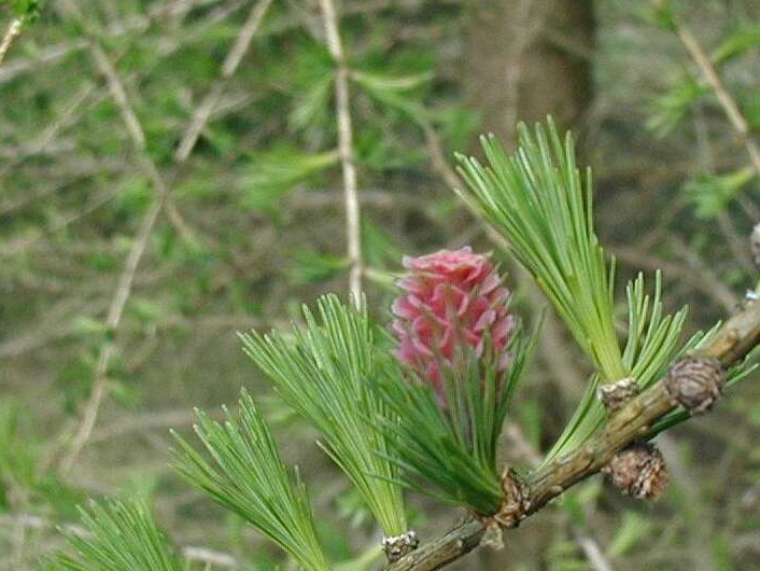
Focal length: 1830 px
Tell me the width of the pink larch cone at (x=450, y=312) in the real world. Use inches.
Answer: Close to 0.6 in.
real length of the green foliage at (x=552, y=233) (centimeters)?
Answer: Looks like 3.1 cm.
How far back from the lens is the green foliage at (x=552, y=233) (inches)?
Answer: The camera is 8.3 in from the green foliage at (x=552, y=233).
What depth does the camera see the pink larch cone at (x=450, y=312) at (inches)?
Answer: About 8.1 in from the camera.
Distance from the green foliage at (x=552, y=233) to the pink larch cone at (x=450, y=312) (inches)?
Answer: Roughly 0.6 in.
